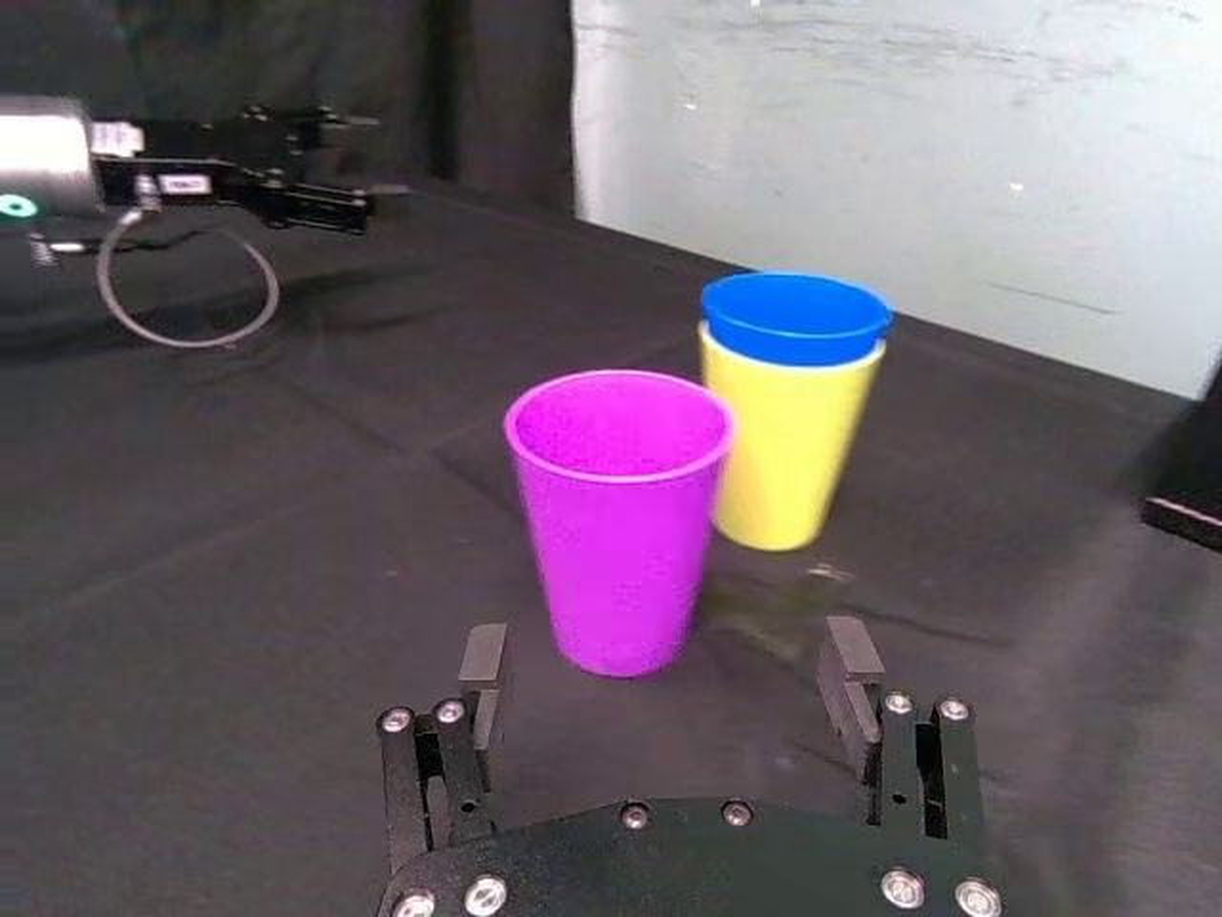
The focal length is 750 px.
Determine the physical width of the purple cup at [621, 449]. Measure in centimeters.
5.5
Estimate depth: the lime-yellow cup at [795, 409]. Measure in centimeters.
24.9
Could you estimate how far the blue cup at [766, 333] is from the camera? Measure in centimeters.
23.6
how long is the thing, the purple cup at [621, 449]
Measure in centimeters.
9.4
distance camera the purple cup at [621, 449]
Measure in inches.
10.0
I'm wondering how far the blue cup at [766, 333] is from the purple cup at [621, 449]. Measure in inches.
2.4
